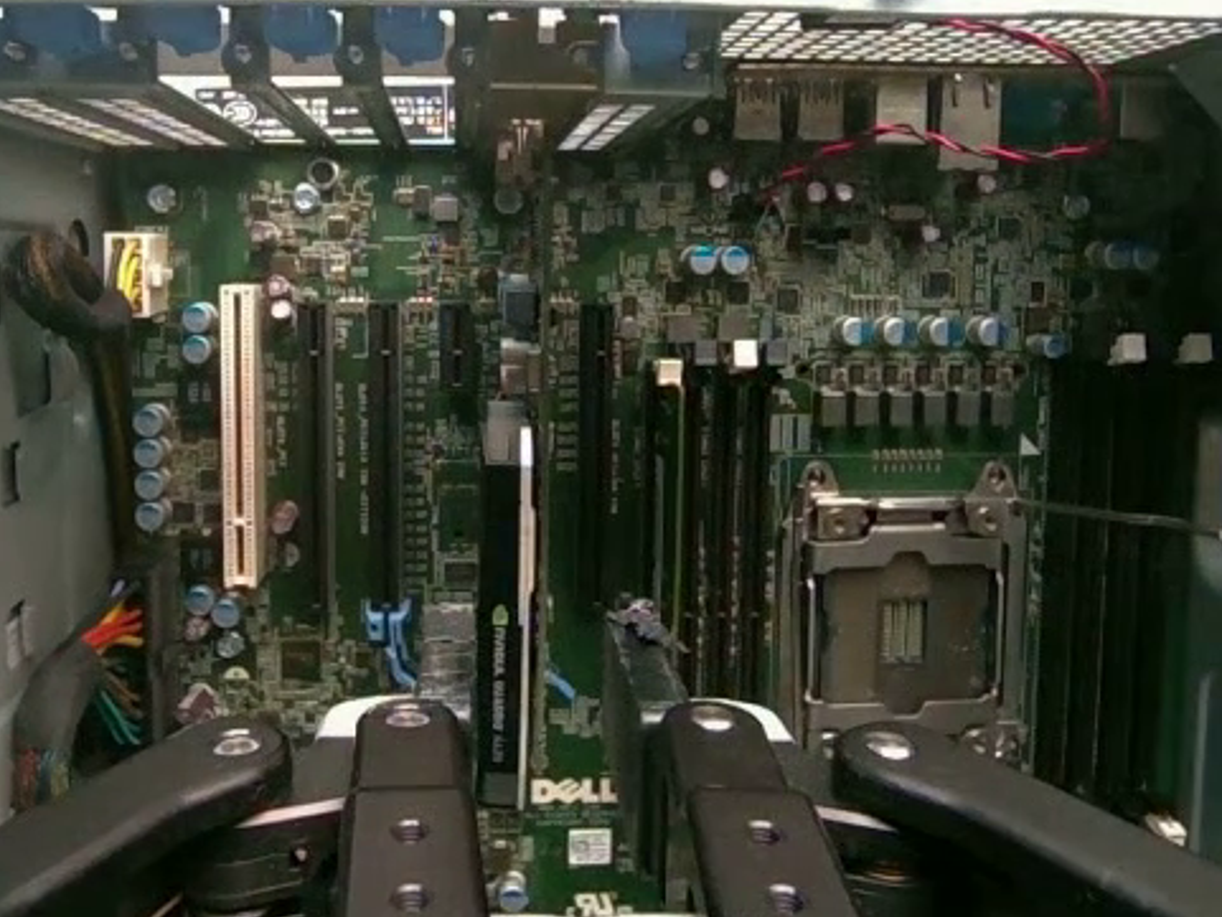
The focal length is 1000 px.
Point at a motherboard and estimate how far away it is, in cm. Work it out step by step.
Position in the image: (799, 405)
Opposite edges: (174, 552), (1045, 478)
Size in the image = sqrt((1045 - 174)^2 + (552 - 478)^2) = 874 px
True size ≈ 26.2 cm
Depth = focal length * true size / size in the image = 1000 * 26.2 / 874 = 30.0 cm
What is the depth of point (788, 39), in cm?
23.4
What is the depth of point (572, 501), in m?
0.295
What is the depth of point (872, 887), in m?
0.092
